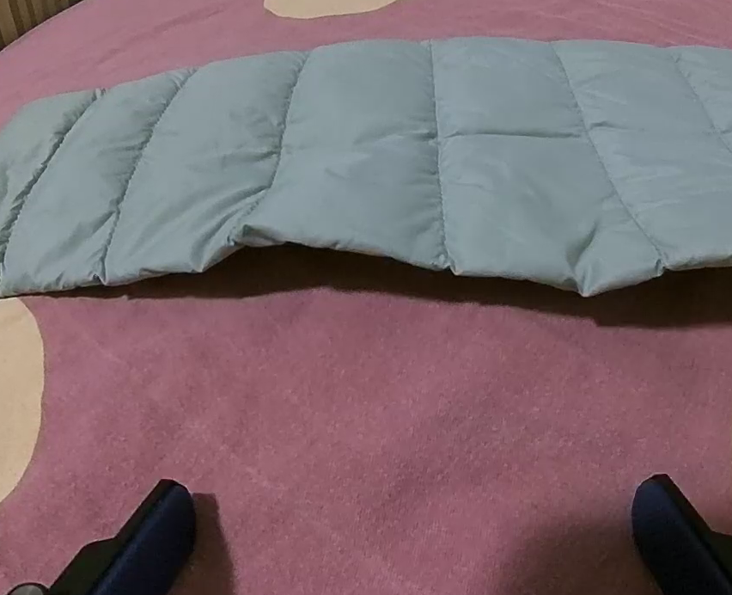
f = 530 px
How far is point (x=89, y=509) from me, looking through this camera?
11.4 cm.
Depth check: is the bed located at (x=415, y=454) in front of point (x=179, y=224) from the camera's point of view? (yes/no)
Yes.
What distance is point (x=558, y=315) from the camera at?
13.6 cm.
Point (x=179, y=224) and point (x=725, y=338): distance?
16.3 cm.
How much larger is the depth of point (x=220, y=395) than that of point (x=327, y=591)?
3.3 cm.
